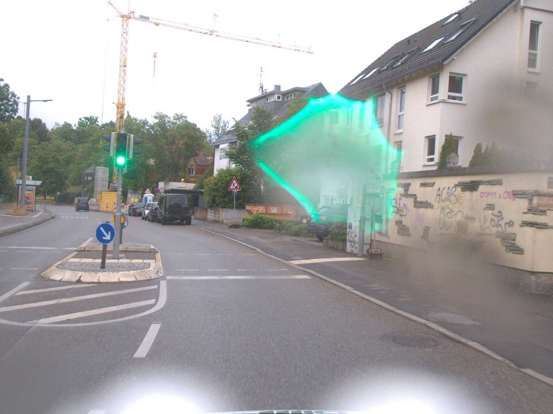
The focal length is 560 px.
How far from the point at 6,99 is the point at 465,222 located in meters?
64.8

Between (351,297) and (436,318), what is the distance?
203 centimetres

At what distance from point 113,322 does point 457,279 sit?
729cm

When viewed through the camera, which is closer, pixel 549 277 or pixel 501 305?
pixel 501 305

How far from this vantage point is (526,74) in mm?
26573

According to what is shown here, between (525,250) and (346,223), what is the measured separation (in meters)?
10.0

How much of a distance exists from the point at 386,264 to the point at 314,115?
120 feet

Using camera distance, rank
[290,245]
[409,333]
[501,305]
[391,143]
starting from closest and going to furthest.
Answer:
[409,333] < [501,305] < [290,245] < [391,143]

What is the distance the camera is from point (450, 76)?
25.8 m

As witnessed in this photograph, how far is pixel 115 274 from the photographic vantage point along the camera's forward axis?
10860 mm

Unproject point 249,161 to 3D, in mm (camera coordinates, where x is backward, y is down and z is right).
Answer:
(-42528, -3280, -2055)

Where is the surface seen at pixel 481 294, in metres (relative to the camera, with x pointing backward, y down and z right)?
(-9.52, 1.42, 3.49)

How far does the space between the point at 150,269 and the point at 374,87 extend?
2268 centimetres

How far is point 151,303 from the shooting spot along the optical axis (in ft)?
28.3

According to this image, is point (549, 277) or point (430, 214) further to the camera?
point (430, 214)

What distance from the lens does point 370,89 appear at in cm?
3189

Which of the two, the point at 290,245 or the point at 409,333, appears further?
the point at 290,245

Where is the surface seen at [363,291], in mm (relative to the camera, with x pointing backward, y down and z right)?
(-10151, 1462, 1580)

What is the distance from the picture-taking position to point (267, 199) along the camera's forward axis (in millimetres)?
44643

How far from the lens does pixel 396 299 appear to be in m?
9.18

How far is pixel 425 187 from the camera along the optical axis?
13.9m

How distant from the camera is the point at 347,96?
36.0 metres

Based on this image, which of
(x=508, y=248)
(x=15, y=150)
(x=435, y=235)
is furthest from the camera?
(x=15, y=150)
